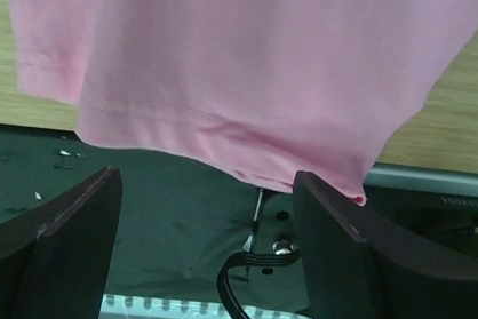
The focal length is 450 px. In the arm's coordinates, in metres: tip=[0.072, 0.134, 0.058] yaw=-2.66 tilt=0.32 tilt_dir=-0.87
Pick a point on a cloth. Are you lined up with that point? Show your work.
Cloth: at (249, 14)
Spot straight below the gripper: (214, 108)
Offset right in the image ≈ 0.013 m
Offset up in the image ≈ 0.040 m
Image right, in the arm's axes = (cos(yaw), sin(yaw)) = (cos(-2.66), sin(-2.66)) = (-0.886, -0.463)
Image up, in the arm's axes = (-sin(yaw), cos(yaw)) = (0.463, -0.886)
Move = offset right * image right + offset up * image up = 0.013 * (-0.886, -0.463) + 0.040 * (0.463, -0.886) = (0.007, -0.041) m
New position = tip + move = (0.072, 0.134) + (0.007, -0.041) = (0.079, 0.093) m
Distance to move = sqrt(0.007^2 + (-0.041)^2) = 0.042 m
Lined up (within 0.02 m)? 0.042 >= 0.02, so no
